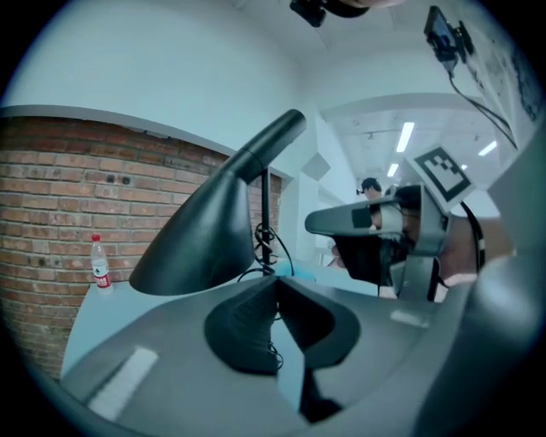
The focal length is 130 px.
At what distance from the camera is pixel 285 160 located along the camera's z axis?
0.975 meters

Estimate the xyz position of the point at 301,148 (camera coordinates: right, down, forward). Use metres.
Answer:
(0.239, -0.573, 1.015)

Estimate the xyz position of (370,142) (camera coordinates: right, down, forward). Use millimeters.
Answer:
(2323, -1746, 2399)

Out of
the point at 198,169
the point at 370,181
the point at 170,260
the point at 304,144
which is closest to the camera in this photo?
the point at 170,260

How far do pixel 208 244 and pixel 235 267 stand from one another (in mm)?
35

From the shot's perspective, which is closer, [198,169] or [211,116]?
[211,116]

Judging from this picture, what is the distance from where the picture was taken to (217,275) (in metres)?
0.104

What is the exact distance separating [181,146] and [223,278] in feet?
2.349

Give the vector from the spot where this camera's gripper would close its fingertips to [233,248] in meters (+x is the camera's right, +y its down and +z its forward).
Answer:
(-0.047, -0.021, 0.009)

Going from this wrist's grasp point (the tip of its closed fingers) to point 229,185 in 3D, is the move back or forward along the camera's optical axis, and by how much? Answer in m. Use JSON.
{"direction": "forward", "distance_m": 0.020}

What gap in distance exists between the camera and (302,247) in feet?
3.708

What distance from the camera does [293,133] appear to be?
17.0cm

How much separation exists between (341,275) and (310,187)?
823mm

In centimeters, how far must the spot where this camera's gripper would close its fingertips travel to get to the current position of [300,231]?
101.0

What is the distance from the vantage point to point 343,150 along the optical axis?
104.45 inches

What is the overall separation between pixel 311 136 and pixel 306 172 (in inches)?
12.69

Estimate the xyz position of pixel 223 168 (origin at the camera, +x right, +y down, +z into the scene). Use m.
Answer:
(-0.059, -0.055, 0.139)

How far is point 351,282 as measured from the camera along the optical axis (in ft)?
1.931

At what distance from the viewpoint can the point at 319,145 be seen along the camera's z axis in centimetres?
96.5

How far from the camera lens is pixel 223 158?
2.333 ft

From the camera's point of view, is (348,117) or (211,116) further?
(348,117)

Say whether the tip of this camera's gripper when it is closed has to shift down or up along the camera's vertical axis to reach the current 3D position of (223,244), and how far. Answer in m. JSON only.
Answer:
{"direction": "up", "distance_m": 0.027}

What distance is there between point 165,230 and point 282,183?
1.100 meters

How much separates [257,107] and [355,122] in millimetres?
2384

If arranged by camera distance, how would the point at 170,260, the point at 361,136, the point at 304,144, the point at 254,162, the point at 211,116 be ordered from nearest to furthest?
the point at 170,260 < the point at 254,162 < the point at 211,116 < the point at 304,144 < the point at 361,136

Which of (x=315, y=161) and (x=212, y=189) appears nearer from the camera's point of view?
(x=212, y=189)

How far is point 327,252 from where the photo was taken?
1294mm
